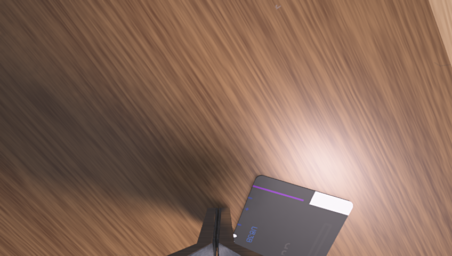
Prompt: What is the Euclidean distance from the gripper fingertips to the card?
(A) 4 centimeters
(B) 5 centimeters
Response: A

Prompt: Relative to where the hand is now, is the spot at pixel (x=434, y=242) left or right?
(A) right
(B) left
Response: A

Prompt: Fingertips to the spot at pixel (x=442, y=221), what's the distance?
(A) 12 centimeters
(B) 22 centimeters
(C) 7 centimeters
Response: A

